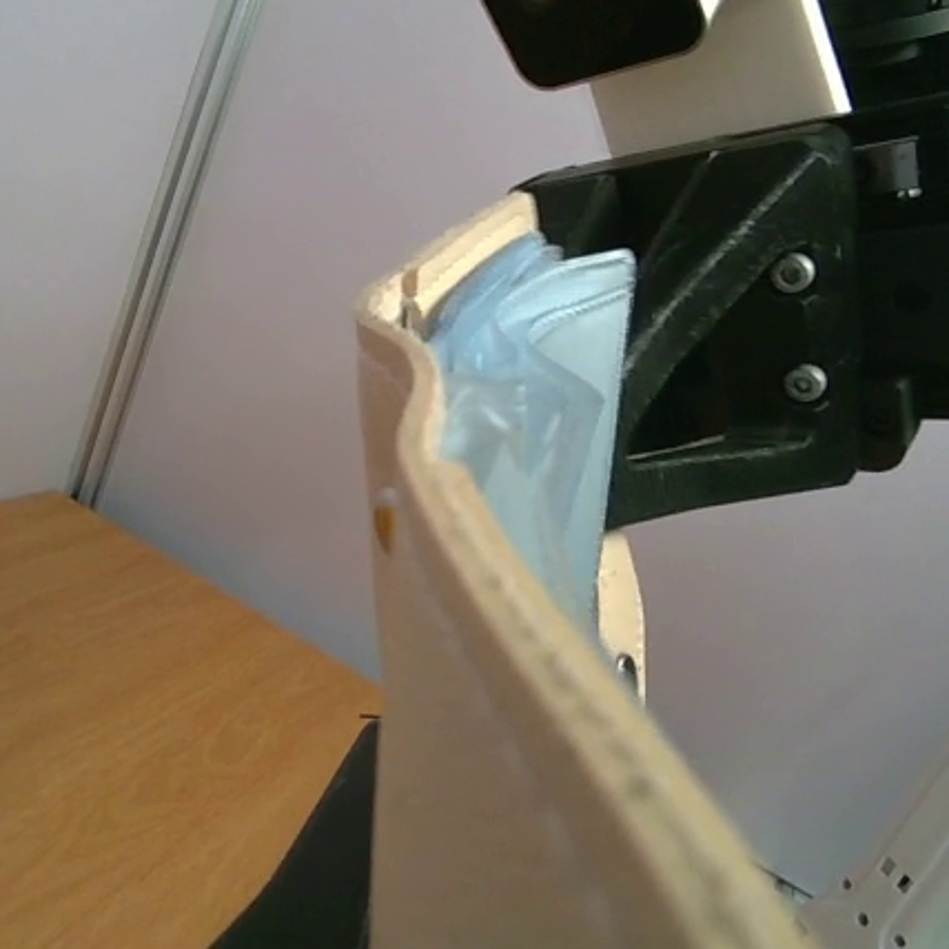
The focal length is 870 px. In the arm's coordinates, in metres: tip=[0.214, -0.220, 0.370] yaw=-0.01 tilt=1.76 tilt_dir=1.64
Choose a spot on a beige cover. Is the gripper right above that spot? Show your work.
Beige cover: pixel (608, 901)
Going straight down, the gripper lands: below the picture
Offset right in the picture ≈ -0.001 m
Offset up in the picture ≈ -0.048 m, ignoring height (the point only appears above the landing spot because of the viewpoint)
Picture right, in the arm's axes = (cos(yaw), sin(yaw)) = (cos(-0.01), sin(-0.01)) = (1.000, -0.010)
Picture up, in the arm's axes = (-sin(yaw), cos(yaw)) = (0.010, 1.000)
Move = offset right × picture right + offset up × picture up = -0.001 × (1.000, -0.010) + (-0.048) × (0.010, 1.000) = (-0.001, -0.048) m
Goal = tip + move = (0.214, -0.220) + (-0.001, -0.048) = (0.213, -0.268) m
Distance to move = √((-0.001)² + (-0.048)²) = 0.048 m
Lined up (within 0.02 m)? 0.048 ≥ 0.02, so no
